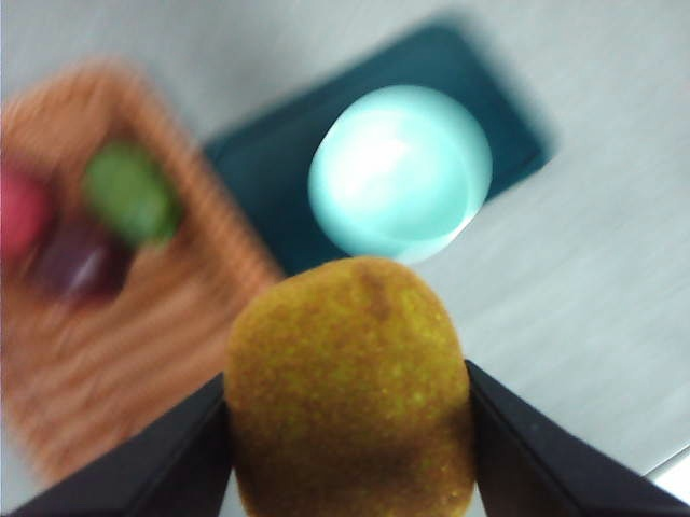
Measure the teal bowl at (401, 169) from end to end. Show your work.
Real size ~ 16.1 cm
Edge pixels: (332, 240), (464, 109)
Apparent size = sqrt((464 - 332)**2 + (240 - 109)**2) = 186 px
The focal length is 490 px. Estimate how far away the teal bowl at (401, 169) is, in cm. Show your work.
Depth = focal length * real size / apparent size = 490 * 16.1 / 186 = 42.4 cm
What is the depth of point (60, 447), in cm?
32.5
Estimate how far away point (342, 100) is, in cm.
41.6
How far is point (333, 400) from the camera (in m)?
0.086
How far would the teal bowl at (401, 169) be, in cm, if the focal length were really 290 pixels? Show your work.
Depth = focal length * real size / apparent size = 290 * 16.1 / 186 = 25.1 cm
